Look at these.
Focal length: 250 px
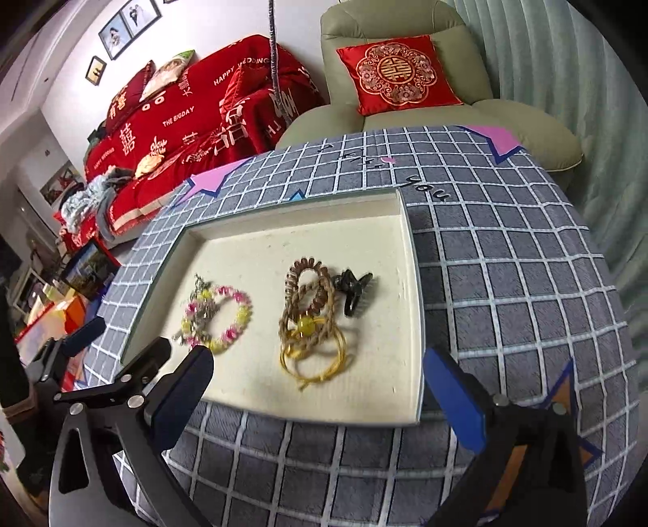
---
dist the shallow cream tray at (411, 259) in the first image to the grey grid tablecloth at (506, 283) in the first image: 3.7 inches
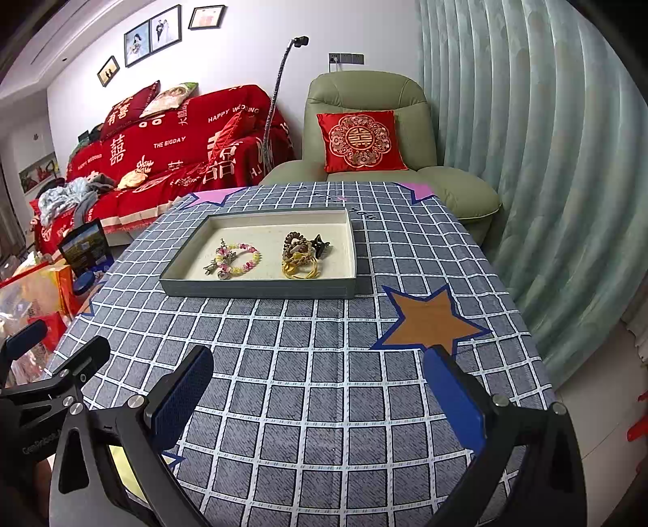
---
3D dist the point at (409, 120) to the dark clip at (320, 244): 48.1 inches
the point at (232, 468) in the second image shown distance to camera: 6.6 inches
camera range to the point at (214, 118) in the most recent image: 54.7 inches
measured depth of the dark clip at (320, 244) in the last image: 15.5 inches
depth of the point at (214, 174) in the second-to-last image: 19.9 inches
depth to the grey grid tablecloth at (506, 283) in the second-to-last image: 6.8 inches
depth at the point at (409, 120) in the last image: 44.6 inches
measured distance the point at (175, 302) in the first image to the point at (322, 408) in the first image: 8.8 inches
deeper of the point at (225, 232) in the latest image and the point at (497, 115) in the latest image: The point at (497, 115) in the latest image
